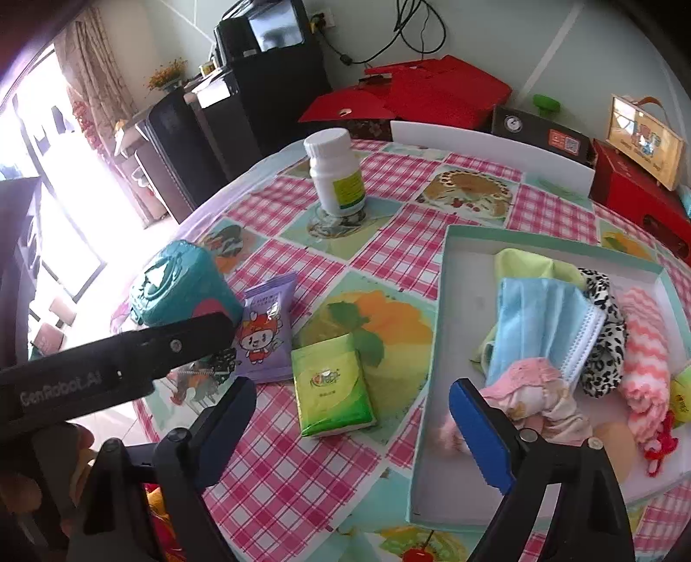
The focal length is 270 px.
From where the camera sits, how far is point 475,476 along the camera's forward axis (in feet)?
0.418

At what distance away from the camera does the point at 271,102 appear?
568 millimetres

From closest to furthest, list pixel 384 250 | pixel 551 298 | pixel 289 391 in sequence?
pixel 551 298 < pixel 289 391 < pixel 384 250

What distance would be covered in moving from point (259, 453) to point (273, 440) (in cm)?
1.6

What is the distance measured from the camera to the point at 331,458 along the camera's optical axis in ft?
0.524

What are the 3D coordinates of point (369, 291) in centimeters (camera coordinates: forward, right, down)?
(23.6, 1.7, -1.2)

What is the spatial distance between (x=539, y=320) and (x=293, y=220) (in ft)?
1.001

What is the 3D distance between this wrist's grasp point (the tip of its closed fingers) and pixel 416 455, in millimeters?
55

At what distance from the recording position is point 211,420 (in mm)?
76

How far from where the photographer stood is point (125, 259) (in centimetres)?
144.5

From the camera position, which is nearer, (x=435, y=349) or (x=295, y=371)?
(x=435, y=349)

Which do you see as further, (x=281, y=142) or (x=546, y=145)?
(x=281, y=142)

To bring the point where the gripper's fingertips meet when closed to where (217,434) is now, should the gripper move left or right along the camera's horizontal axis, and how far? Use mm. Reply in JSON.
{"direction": "left", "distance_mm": 46}

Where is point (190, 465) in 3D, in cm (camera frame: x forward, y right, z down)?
(5.8, -4.8, 4.8)

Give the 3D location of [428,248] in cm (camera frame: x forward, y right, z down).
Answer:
(25.5, 7.9, -5.7)

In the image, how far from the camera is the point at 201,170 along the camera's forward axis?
60.3 centimetres

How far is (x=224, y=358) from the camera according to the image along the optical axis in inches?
9.04

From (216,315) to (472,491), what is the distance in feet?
0.588

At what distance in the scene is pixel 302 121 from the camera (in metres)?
0.596

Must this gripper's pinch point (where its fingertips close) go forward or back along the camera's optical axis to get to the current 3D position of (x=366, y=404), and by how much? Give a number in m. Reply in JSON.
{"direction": "forward", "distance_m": 0.028}

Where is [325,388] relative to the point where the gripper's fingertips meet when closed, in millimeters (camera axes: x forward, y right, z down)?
(37, -17, 18)

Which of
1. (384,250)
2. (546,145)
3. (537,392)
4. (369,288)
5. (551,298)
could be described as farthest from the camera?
(546,145)

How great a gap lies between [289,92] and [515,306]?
810mm

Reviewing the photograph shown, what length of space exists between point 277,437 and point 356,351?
88 millimetres

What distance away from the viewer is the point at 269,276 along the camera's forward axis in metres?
0.279

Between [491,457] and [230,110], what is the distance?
1057 mm

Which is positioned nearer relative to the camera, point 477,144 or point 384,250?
point 384,250
